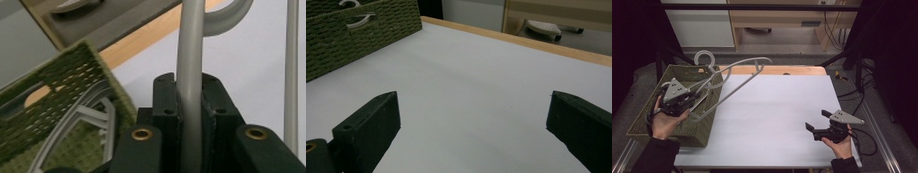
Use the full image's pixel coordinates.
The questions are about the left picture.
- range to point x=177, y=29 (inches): 20
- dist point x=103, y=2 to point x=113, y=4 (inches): 4
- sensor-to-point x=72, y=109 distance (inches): 15
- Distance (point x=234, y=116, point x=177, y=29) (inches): 17
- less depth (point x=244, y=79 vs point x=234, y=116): point x=234, y=116
